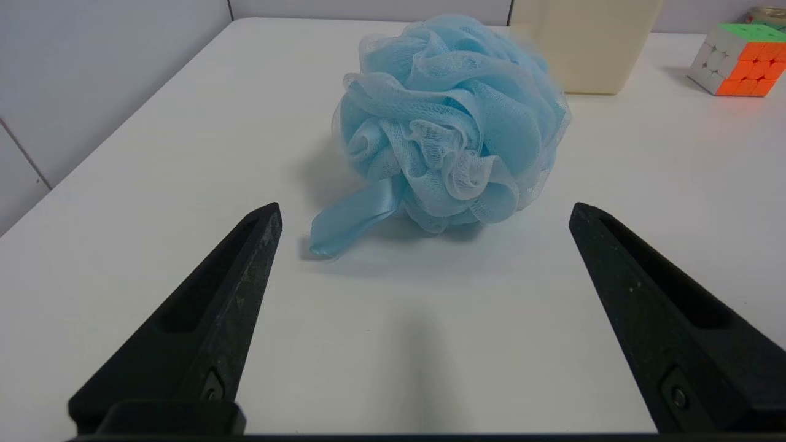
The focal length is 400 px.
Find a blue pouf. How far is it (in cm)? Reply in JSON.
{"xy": [451, 120], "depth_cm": 18.5}
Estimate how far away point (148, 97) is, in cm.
38.6
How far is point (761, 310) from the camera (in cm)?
21.3
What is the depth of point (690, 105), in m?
0.395
